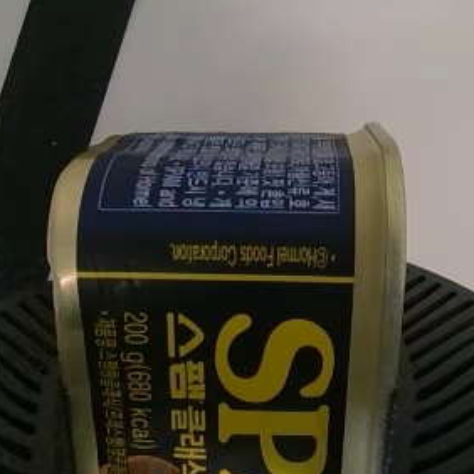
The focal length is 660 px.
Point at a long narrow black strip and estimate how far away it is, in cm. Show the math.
Location: (63, 61)
Endpoints: (0, 94), (93, 123)
Apparent size = √((93 − 0)² + (123 − 94)²) = 97 px
True size ≈ 2.3 cm
Distance from the camera = focal length × true size / apparent size = 660 × 2.3 / 97 = 15.6 cm
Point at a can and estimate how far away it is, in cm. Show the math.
Location: (227, 268)
Endpoints: (68, 392), (390, 392)
Apparent size = 390 − 68 = 322 px
True size ≈ 4.5 cm
Distance from the camera = focal length × true size / apparent size = 660 × 4.5 / 322 = 9.2 cm
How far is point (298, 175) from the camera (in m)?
0.09
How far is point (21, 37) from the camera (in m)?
0.16
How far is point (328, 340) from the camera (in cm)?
8.9
